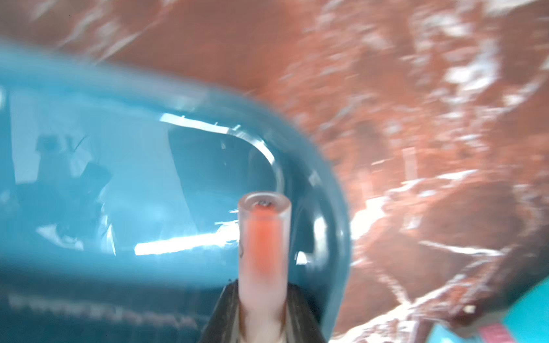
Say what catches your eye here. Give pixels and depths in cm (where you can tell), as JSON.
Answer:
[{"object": "box", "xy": [124, 173], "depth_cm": 12.1}, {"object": "pale lipstick", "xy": [263, 238]}]

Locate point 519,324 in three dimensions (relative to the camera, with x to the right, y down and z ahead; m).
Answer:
(0.163, 0.095, 0.159)

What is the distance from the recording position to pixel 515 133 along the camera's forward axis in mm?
139

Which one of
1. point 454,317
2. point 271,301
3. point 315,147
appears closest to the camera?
point 271,301

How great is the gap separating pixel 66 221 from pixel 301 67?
163 millimetres

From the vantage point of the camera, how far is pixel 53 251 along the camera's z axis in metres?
0.132

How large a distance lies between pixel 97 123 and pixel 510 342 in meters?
0.283

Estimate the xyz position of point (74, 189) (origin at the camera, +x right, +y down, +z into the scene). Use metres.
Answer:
(-0.117, 0.010, 0.121)

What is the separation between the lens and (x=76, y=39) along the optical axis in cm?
10.2

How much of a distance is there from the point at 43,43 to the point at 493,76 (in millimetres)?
237

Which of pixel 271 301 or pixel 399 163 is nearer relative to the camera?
pixel 271 301

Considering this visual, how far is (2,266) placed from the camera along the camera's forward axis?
5.13 inches

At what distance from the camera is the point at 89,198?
0.124 meters

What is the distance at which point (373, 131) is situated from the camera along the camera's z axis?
5.17 inches

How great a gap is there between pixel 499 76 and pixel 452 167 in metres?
0.051

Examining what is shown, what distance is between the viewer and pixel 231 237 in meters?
0.138

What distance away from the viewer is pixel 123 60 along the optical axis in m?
0.107

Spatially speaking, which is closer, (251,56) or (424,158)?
(251,56)
